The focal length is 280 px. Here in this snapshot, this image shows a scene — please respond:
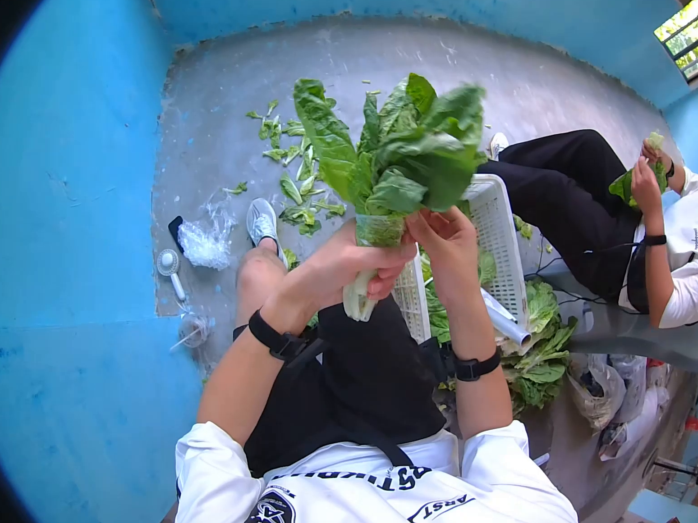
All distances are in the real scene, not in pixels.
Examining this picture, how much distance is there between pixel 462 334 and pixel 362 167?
0.225 m

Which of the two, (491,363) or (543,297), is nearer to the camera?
(491,363)

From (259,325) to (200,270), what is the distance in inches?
30.75

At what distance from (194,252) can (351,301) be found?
2.643ft

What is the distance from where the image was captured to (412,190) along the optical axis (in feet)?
0.676

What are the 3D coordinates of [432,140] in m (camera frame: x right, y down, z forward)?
(0.061, -0.091, 0.187)

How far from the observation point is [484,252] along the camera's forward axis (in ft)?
2.976

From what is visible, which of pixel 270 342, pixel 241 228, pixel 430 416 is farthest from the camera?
pixel 241 228

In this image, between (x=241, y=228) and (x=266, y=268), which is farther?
(x=241, y=228)

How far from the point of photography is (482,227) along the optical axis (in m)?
0.920

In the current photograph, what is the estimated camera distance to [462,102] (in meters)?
0.198

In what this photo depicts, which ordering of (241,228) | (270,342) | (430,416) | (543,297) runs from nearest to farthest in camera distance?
(270,342) < (430,416) < (543,297) < (241,228)

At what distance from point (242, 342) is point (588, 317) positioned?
1.596 m

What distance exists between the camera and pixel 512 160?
947 millimetres

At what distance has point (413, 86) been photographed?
0.253 m

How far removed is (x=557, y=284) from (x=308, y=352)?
912mm

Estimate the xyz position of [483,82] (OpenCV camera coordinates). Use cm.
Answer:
(72.0, -101.0, 116.9)

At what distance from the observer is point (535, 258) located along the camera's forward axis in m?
1.080

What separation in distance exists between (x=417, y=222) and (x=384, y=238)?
42mm

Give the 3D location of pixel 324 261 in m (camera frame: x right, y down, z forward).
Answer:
(-0.024, 0.000, 0.270)

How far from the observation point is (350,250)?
0.852 feet

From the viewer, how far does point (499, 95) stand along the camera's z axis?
3.811 ft
